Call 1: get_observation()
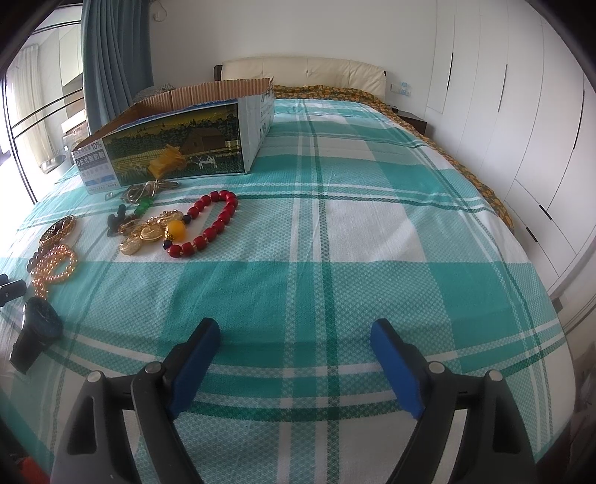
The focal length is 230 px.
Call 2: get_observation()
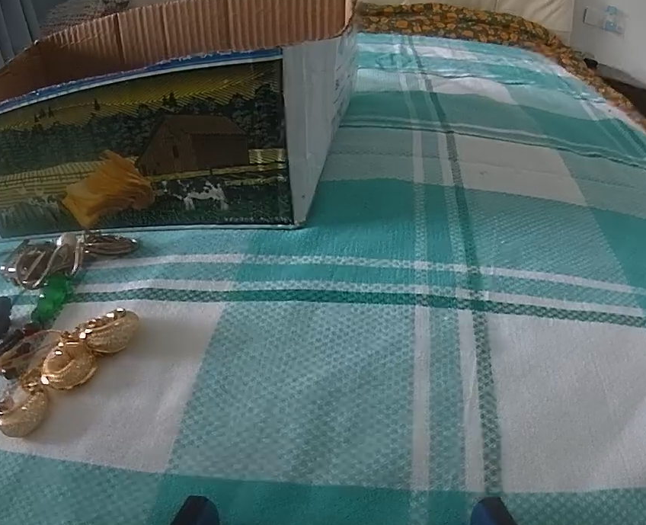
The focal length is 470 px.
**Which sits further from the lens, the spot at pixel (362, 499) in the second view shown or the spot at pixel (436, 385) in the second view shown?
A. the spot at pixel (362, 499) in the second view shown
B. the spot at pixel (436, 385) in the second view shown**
B. the spot at pixel (436, 385) in the second view shown

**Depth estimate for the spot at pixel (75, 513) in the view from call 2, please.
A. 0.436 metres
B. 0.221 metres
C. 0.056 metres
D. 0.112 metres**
D. 0.112 metres

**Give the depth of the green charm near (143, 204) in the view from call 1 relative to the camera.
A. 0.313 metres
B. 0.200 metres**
B. 0.200 metres

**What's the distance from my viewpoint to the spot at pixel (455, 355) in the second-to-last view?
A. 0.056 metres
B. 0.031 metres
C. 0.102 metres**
C. 0.102 metres

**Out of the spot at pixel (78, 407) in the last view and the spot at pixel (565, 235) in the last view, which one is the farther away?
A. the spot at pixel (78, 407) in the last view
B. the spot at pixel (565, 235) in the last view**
B. the spot at pixel (565, 235) in the last view

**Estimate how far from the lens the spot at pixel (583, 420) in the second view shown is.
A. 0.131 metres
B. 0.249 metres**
A. 0.131 metres

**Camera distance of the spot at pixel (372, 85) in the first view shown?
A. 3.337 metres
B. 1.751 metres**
B. 1.751 metres

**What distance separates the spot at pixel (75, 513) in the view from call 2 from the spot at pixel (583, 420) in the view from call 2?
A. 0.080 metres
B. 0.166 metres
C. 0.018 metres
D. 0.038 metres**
B. 0.166 metres

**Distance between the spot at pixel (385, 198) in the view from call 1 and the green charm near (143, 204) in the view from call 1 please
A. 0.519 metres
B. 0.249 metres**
B. 0.249 metres

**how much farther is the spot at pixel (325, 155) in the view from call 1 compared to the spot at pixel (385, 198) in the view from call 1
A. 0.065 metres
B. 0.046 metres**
A. 0.065 metres

